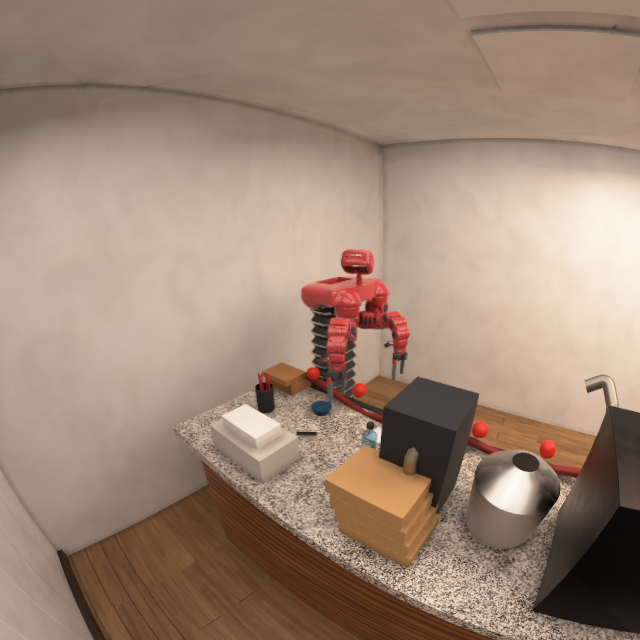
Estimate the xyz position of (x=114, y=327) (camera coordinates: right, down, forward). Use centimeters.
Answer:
(-123.4, 4.5, 168.6)

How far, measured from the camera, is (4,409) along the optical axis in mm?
1162

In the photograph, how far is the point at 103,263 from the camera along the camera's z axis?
1.566m

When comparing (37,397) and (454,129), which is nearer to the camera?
(37,397)

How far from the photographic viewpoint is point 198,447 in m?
1.405

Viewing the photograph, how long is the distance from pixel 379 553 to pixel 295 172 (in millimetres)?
2669

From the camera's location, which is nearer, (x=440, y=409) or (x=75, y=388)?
(x=440, y=409)

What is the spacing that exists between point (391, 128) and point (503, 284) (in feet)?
6.406

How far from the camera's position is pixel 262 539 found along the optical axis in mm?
1418

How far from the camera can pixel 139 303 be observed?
179.3cm

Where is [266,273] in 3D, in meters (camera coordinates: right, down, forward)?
(-0.426, -0.371, 2.552)

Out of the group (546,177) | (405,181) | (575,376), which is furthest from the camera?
(405,181)

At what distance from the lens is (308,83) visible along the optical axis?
5.699ft

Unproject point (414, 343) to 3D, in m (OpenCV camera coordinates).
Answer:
(1.167, 0.290, 3.898)

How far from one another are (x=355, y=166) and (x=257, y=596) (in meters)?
3.807

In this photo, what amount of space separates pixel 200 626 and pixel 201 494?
3.896 ft

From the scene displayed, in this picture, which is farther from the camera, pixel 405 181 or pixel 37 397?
pixel 405 181

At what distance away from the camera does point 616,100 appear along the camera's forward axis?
1.043 meters

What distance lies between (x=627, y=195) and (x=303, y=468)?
3492 millimetres

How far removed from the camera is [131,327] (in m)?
1.775

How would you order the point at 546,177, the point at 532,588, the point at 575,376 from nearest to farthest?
the point at 532,588, the point at 546,177, the point at 575,376

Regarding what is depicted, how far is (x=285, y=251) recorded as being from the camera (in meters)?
2.663

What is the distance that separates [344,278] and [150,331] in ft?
4.395
